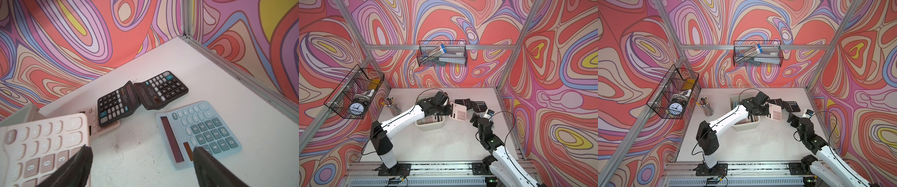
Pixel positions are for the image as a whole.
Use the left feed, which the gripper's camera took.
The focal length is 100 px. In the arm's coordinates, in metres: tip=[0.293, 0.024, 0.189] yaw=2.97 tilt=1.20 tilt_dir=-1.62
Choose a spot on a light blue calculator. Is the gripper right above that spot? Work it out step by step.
Light blue calculator: at (202, 132)
Where the gripper would land: (171, 174)
Offset right in the image ~ 0.083 m
Offset up in the image ~ 0.068 m
Image right, in the arm's axes = (cos(yaw), sin(yaw)) = (cos(2.97), sin(2.97)) = (-0.985, 0.171)
Image up, in the arm's axes = (-sin(yaw), cos(yaw)) = (-0.171, -0.985)
Move = offset right * image right + offset up * image up = 0.083 * (-0.985, 0.171) + 0.068 * (-0.171, -0.985) = (-0.093, -0.053) m
Target = tip + move = (0.293, 0.024) + (-0.093, -0.053) = (0.200, -0.029) m
Length of the move = sqrt((-0.093)**2 + (-0.053)**2) = 0.107 m
Lined up (within 0.02 m)? 0.107 >= 0.02, so no
